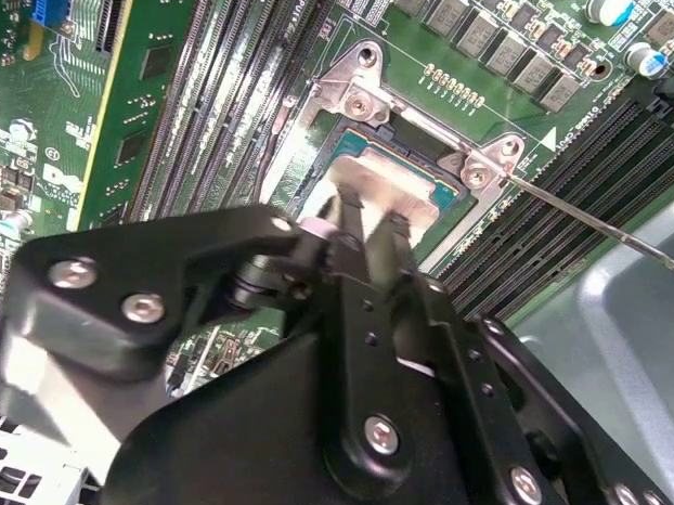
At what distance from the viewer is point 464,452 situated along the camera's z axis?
0.244ft

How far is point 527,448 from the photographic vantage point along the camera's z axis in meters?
0.074

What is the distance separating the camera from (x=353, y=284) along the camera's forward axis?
0.095 meters

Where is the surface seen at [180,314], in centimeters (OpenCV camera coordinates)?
(-2.5, 1.0, 6.8)

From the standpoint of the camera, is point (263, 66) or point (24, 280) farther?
point (263, 66)

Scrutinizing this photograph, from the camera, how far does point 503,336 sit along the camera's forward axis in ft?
0.371

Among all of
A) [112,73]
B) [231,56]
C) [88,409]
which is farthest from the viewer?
[231,56]

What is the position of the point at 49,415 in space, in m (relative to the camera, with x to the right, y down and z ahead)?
(-0.041, 0.023, 0.061)

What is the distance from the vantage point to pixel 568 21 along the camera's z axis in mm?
118

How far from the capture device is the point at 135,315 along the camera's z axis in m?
0.063

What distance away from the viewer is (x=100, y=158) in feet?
0.399

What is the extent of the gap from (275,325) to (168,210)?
2.95 inches

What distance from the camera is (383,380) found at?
2.89 inches

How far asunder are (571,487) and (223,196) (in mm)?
135

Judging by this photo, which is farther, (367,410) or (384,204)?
(384,204)

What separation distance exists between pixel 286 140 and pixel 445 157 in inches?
2.12

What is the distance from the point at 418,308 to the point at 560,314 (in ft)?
0.319

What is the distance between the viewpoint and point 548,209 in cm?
15.4

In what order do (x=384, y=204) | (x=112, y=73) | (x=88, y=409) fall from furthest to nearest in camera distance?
(x=384, y=204) → (x=112, y=73) → (x=88, y=409)

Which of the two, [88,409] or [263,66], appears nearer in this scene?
[88,409]

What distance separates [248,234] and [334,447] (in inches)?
2.01

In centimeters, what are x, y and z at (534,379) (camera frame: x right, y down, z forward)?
(4.7, 3.0, 10.2)
